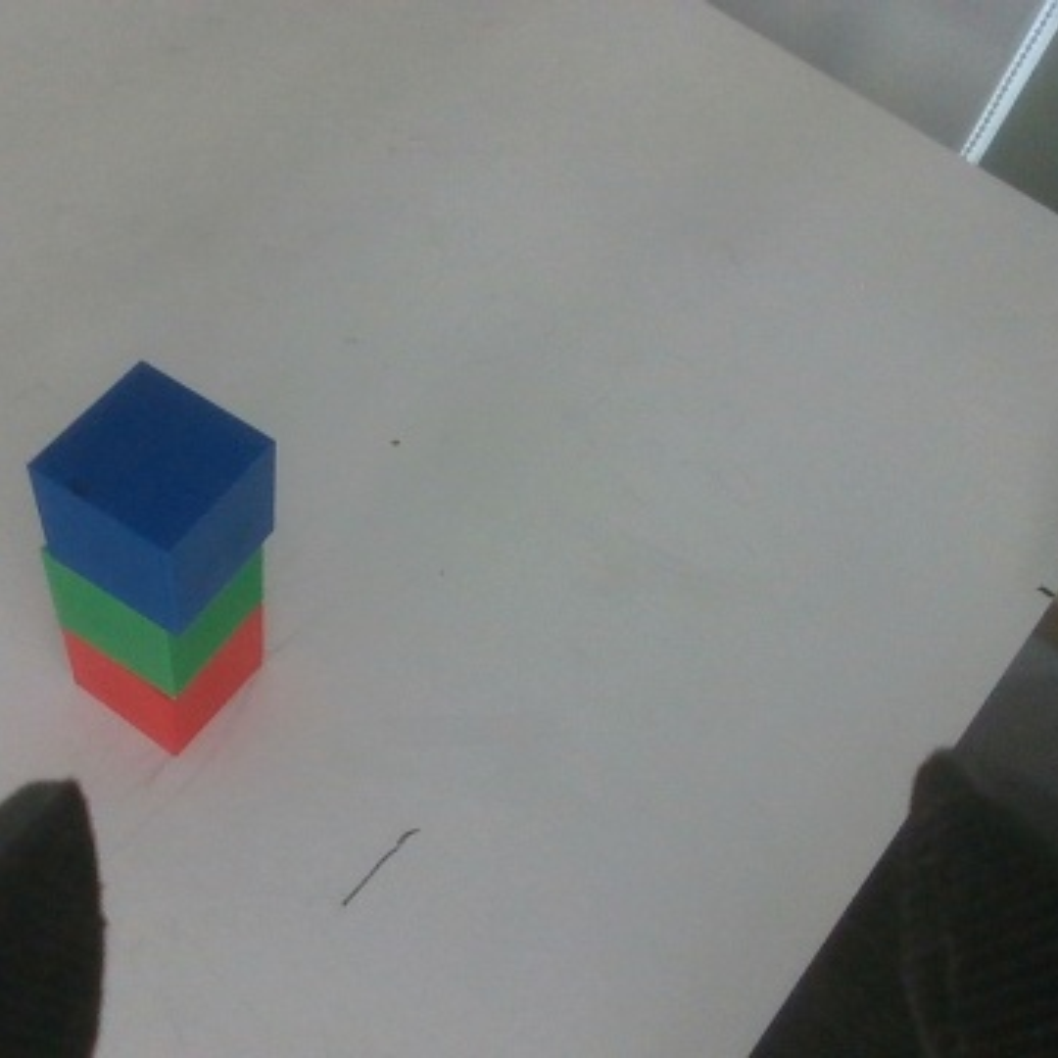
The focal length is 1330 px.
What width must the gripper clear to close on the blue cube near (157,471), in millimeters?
68 mm

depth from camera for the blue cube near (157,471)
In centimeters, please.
38.9 cm

